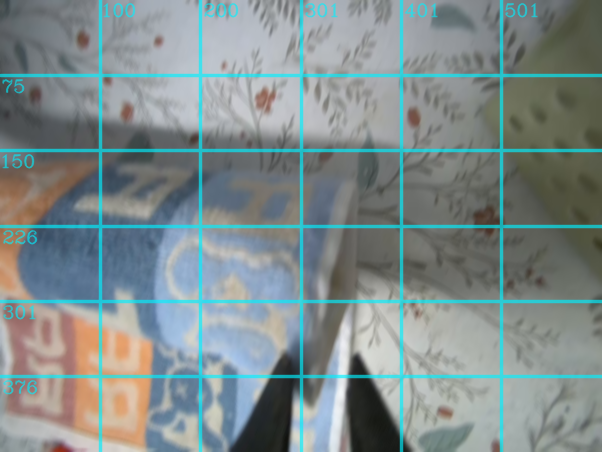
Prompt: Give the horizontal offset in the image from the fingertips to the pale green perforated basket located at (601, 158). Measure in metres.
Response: right: 0.087

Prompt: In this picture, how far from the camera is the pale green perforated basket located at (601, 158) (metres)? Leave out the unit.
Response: 0.078

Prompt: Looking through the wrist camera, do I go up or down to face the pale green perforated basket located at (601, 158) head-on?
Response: up

